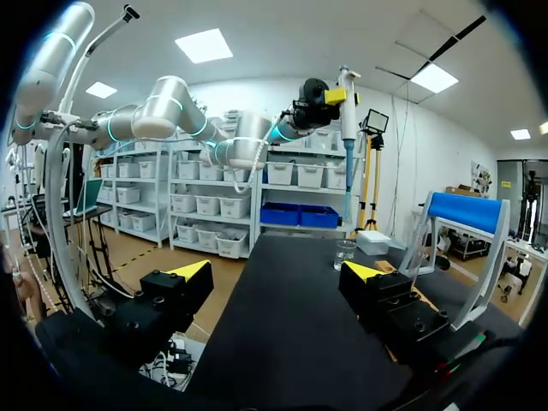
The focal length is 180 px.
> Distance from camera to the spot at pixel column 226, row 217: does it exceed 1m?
Yes.
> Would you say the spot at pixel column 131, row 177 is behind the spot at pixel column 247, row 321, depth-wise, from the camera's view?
Yes.
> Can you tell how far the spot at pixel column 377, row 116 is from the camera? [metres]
It's about 1.53m away.
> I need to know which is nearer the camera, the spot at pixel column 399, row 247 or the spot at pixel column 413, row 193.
The spot at pixel column 399, row 247 is closer.
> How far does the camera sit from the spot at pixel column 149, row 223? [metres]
I'd say 2.38m.
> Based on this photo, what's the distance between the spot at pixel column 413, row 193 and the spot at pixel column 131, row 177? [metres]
roughly 4.59m
